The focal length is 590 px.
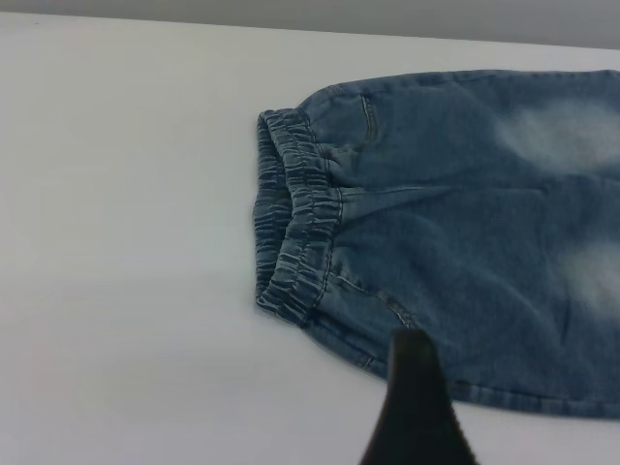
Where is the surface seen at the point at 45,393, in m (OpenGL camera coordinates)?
(-0.196, -0.111, -0.432)

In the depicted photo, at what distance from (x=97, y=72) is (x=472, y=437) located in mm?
528

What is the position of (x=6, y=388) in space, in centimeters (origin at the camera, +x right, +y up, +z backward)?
(-22.3, -10.8, -43.2)

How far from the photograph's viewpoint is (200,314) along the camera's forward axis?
0.478 metres

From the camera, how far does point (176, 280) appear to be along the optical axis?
0.498 m

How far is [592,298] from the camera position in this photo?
0.516 m

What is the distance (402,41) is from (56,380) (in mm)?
571

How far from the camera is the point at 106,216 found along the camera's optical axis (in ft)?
1.761

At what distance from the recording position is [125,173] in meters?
0.571

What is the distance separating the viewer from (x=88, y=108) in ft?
2.030

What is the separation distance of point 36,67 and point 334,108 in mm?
325

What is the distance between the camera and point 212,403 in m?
0.434

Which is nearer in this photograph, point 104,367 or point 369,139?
point 104,367

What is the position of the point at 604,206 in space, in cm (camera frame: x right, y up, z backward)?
(27.5, 3.1, -57.2)

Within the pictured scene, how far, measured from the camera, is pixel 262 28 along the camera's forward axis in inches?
29.36

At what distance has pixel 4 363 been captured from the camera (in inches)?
17.42

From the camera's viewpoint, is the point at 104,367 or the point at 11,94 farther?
the point at 11,94

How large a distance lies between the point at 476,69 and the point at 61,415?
0.602m

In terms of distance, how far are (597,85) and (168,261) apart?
0.538 metres

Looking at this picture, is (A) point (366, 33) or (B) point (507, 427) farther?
(A) point (366, 33)

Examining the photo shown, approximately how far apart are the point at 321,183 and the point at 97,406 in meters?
0.272
